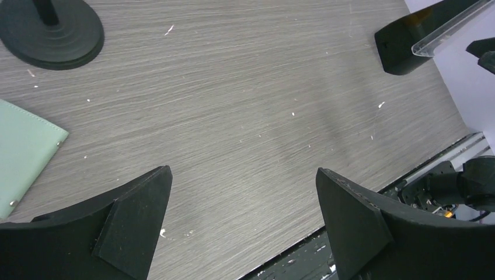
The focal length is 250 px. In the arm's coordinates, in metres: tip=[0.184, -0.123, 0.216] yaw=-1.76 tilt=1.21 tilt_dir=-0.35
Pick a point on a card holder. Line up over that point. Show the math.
Card holder: pixel (31, 137)
Spot straight below the gripper: (183, 197)
Error right in the picture ≈ -0.170 m
Error up in the picture ≈ 0.057 m
Picture right, in the arm's axes = (cos(yaw), sin(yaw)) = (cos(-1.76), sin(-1.76)) = (-0.188, -0.982)
Picture up, in the arm's axes = (-sin(yaw), cos(yaw)) = (0.982, -0.188)
Move = error right · picture right + error up · picture up = -0.170 · (-0.188, -0.982) + 0.057 · (0.982, -0.188) = (0.088, 0.156) m
Goal = tip + move = (0.184, -0.123) + (0.088, 0.156) = (0.272, 0.033) m
Length of the move = √(0.088² + 0.156²) = 0.179 m
Lined up before the move (within 0.02 m)? 0.179 ≥ 0.02, so no
